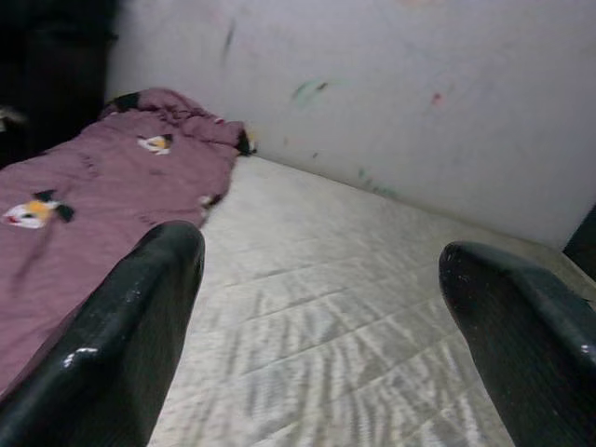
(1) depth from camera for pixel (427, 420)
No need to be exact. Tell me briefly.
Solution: Estimated at 22 in.
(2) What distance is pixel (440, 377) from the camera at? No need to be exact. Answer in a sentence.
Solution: Its depth is about 25 in.
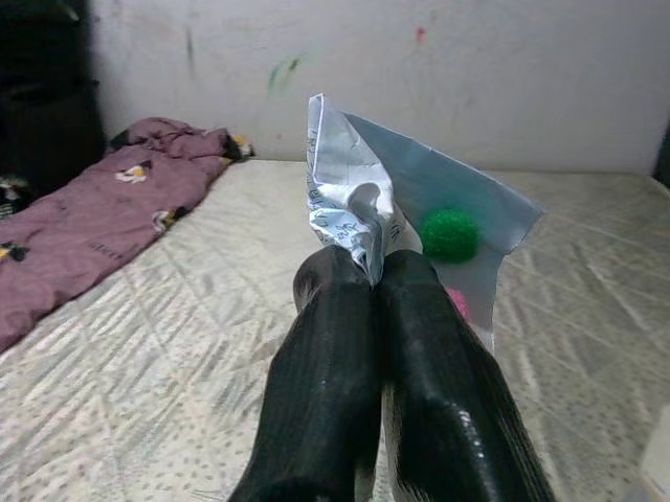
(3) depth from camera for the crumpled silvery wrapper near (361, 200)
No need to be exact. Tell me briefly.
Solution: Estimated at 4 in.
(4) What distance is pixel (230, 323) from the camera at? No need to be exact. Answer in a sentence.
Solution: Its depth is about 27 in.
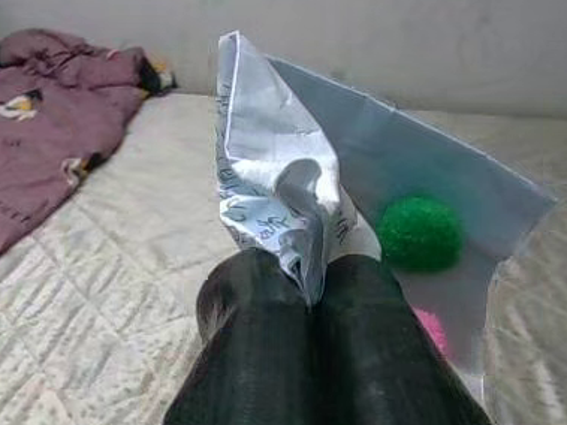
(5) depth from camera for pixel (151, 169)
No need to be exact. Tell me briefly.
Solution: Estimated at 42 in.
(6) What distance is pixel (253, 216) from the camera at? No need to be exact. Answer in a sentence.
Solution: Its depth is about 4 in.
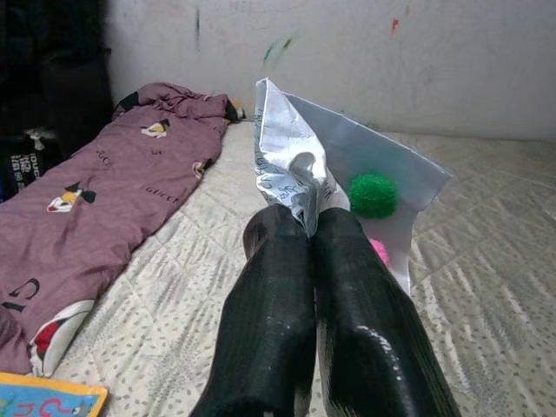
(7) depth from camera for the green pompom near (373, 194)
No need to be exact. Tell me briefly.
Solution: Estimated at 5 in.
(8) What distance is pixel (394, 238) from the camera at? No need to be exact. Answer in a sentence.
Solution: Its depth is about 6 in.
